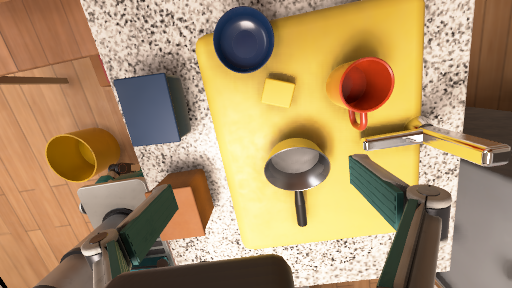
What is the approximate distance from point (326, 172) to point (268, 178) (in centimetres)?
10.8

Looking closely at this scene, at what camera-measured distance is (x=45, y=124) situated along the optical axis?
1363mm

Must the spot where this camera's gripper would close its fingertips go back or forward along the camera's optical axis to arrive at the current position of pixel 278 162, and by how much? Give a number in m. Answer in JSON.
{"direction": "forward", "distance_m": 0.244}

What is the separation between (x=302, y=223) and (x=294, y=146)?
19.9 cm

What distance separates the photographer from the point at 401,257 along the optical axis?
71 millimetres

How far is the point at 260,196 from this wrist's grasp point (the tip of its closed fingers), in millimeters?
296

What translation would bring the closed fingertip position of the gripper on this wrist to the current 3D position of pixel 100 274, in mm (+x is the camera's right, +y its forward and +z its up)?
(-76, -73, -29)

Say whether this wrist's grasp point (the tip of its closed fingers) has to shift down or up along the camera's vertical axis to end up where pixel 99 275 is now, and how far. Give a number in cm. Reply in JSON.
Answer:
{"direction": "down", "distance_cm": 3.0}

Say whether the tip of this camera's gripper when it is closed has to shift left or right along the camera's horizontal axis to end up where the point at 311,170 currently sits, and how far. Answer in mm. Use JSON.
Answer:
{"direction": "right", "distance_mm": 110}

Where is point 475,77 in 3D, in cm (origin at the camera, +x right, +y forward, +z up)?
(126.5, 118.8, 38.3)

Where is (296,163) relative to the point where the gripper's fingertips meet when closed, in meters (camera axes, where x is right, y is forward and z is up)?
(0.079, 0.244, -0.007)

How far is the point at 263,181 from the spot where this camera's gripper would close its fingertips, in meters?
0.278

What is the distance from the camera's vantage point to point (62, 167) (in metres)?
1.261

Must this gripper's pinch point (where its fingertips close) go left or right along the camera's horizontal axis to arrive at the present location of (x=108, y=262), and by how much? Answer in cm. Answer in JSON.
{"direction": "left", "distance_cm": 7.1}

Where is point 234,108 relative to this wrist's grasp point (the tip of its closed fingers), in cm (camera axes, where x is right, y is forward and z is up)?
(-4.4, 23.2, 10.1)

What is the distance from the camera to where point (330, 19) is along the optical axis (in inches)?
13.92

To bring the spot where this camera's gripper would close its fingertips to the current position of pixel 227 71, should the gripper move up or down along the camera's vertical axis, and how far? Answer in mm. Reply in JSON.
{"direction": "up", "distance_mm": 167}

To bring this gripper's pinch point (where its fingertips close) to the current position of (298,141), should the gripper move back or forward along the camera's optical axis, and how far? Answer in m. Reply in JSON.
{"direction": "forward", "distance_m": 0.188}

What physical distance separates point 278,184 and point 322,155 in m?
0.104

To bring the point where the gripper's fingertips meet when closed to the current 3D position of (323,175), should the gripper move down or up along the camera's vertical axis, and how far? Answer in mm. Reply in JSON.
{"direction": "down", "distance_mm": 27}
